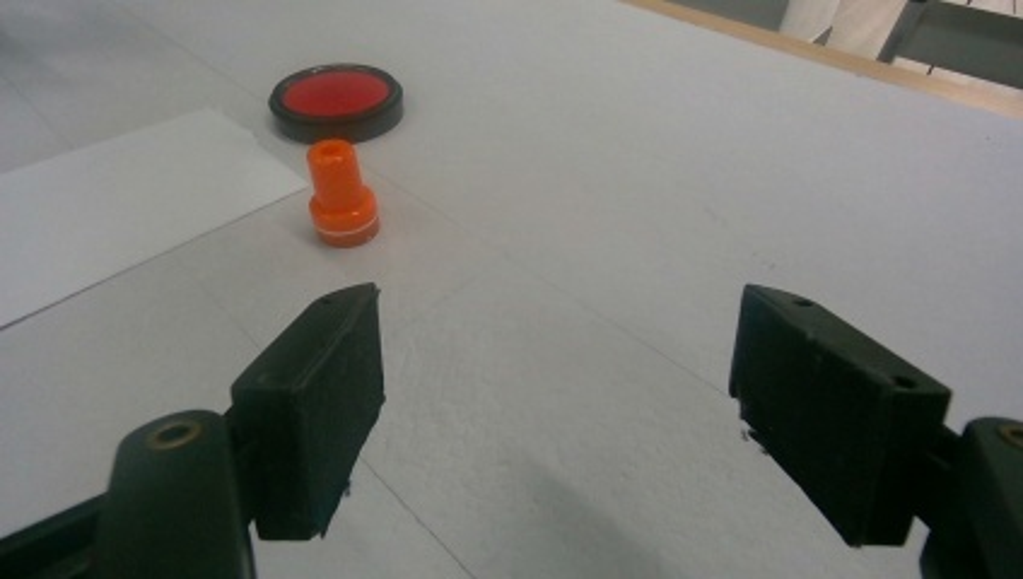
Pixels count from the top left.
**Question:** How wide does the stamp @ 341,194 measure? I need it in m.
**Answer:** 0.023 m

**Question:** I'd like the real length of the stamp @ 341,194, please. I need it in m.
**Answer:** 0.041 m

